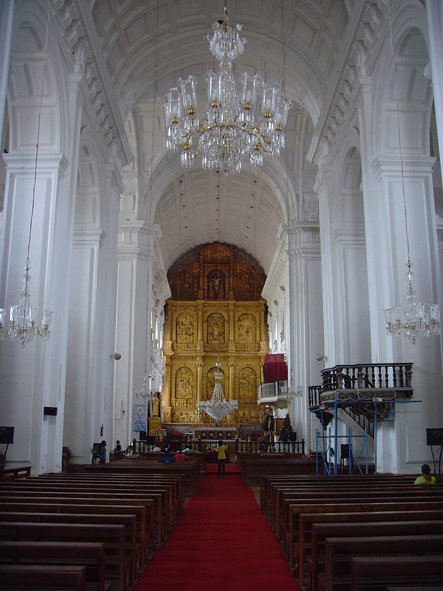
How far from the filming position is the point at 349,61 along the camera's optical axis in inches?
474

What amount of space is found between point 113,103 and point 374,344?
812 cm

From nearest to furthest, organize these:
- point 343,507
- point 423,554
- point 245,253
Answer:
point 423,554, point 343,507, point 245,253

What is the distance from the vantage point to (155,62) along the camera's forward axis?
15.4m

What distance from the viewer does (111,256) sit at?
49.1ft

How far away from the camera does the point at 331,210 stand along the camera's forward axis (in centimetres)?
1477

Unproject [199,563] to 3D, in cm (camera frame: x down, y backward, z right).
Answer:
(245, -535, -20)

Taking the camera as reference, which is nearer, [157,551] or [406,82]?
[157,551]

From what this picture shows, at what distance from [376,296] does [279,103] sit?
3895 mm

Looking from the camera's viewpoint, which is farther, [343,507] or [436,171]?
[436,171]

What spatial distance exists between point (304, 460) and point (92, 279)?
6.97m

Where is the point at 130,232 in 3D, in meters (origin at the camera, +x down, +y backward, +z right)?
(-2.30, -21.48, -3.35)

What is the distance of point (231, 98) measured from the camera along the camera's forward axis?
10070 millimetres

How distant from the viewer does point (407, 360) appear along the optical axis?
9.98 metres

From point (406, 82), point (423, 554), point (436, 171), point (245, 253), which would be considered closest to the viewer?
point (423, 554)

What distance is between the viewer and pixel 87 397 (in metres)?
12.9

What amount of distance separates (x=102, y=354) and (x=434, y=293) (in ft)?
25.3

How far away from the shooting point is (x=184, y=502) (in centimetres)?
984

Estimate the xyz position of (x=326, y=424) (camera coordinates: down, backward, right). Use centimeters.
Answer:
(288, -1305, 236)

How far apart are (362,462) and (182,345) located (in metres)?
23.5

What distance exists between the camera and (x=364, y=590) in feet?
10.6

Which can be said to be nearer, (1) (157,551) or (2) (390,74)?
(1) (157,551)

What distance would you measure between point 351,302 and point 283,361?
11.8 meters
